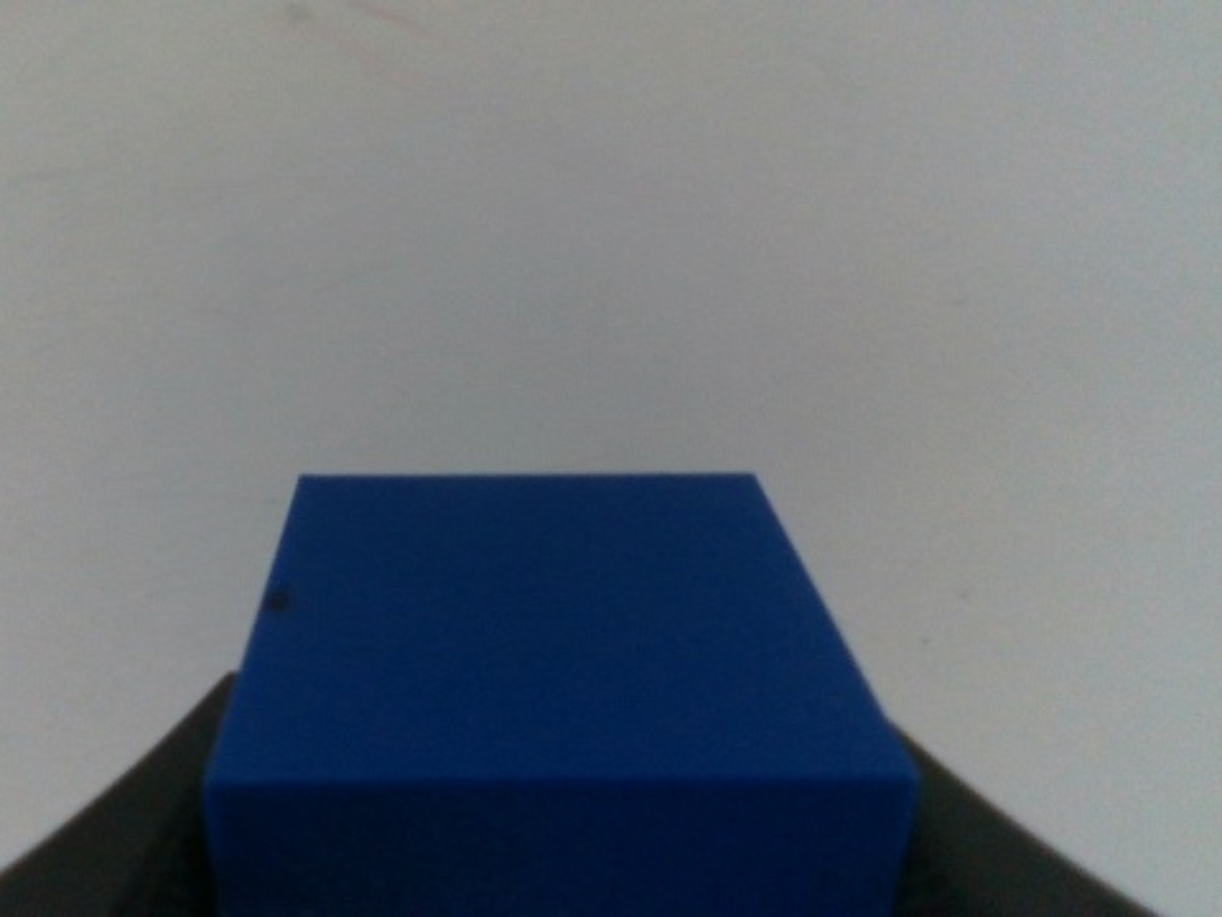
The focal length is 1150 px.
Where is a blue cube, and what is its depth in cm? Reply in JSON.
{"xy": [553, 724], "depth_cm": 9.7}
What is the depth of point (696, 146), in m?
0.25
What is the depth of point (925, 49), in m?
0.25
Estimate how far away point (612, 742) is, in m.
0.10
